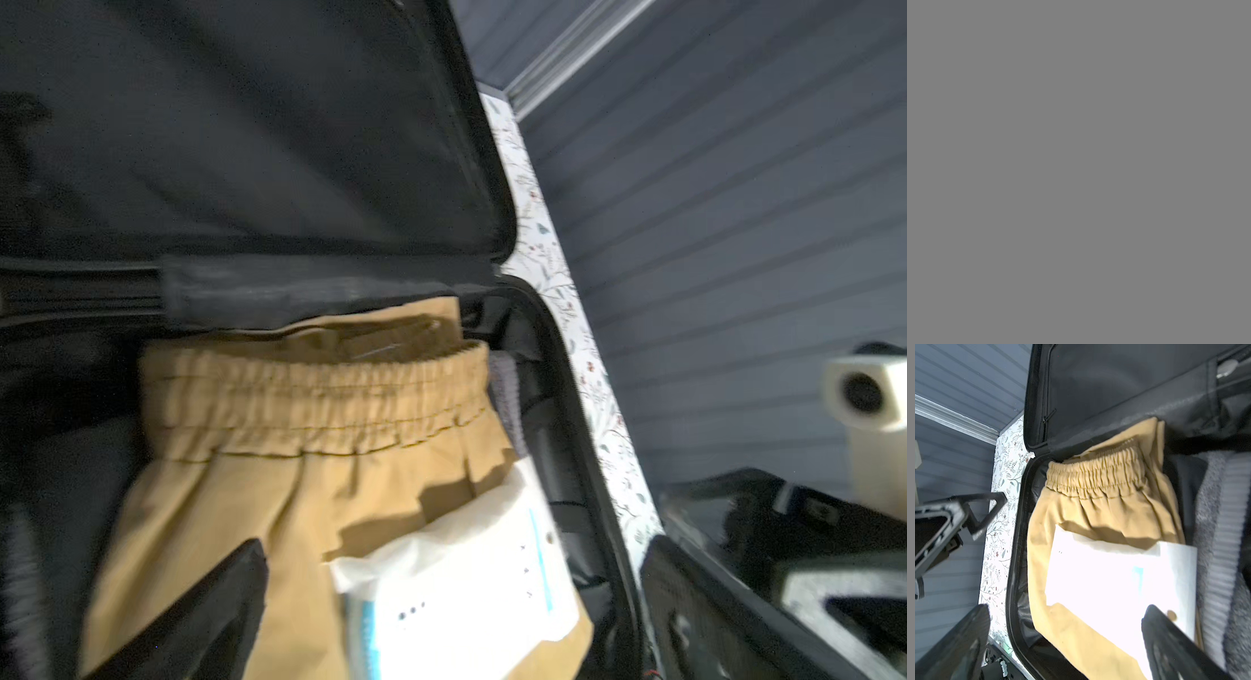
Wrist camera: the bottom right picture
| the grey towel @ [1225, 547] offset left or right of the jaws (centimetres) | 13.2 right |
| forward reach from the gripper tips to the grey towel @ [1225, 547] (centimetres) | 6.0 |
